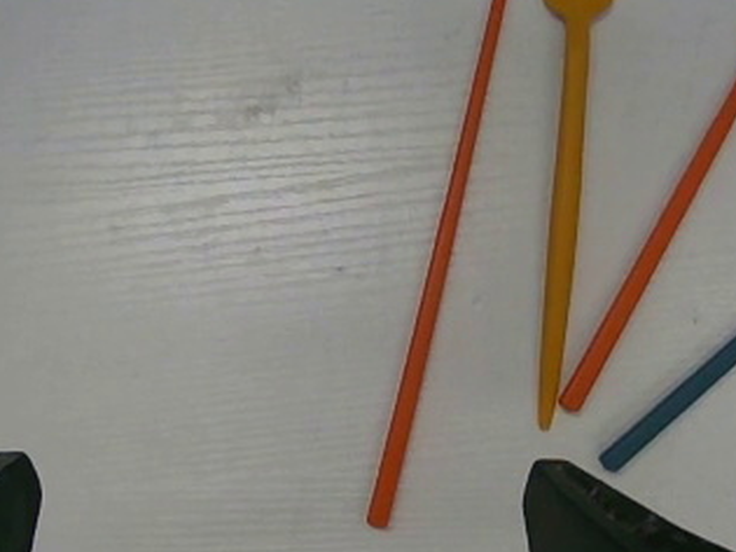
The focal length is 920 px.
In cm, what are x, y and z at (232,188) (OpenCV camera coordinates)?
(-4.5, -2.8, 30.2)

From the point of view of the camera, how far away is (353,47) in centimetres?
30.8

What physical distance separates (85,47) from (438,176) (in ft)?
0.416

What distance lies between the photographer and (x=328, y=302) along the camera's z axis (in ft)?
0.970

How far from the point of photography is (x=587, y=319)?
29.2cm

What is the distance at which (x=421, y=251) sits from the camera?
297 mm

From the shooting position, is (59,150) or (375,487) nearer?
(375,487)

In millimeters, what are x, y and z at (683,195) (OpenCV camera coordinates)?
(98, -24, 295)

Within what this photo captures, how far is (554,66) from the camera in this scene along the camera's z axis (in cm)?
30.5

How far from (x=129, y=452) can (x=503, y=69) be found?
0.569 feet

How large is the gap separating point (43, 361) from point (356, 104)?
0.133m

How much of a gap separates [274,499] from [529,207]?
12.4cm

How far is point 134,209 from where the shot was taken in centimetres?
30.3

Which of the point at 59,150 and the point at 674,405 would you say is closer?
the point at 674,405

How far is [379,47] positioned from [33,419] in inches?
6.57

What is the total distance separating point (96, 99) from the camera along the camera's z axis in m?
0.309

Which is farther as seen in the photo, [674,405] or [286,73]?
[286,73]

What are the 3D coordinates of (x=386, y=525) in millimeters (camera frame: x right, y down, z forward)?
(6, 79, 283)

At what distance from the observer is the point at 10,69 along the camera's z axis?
0.312 metres

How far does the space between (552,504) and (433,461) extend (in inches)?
6.06

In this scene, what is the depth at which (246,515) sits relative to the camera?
0.286 m
